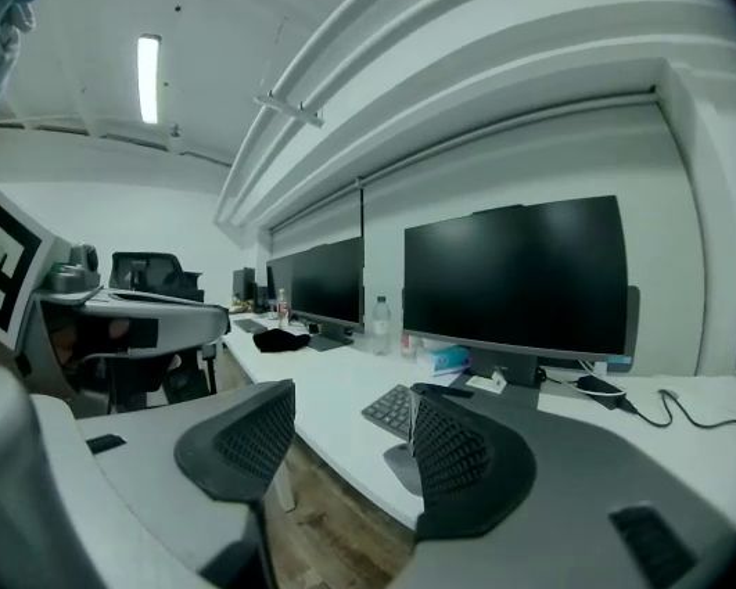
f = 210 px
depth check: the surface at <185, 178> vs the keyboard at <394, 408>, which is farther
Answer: the surface at <185, 178>
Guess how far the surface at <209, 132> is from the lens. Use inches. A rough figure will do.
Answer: 77 inches
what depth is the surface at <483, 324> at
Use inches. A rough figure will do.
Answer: 18 inches
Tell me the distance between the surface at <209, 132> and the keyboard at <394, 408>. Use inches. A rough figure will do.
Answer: 144 inches
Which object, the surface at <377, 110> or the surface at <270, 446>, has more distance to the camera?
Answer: the surface at <377, 110>
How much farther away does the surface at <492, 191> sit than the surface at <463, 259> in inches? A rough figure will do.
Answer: 13 inches
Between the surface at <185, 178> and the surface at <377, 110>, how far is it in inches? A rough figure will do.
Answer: 121 inches
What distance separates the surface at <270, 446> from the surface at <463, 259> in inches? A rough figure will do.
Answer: 21 inches
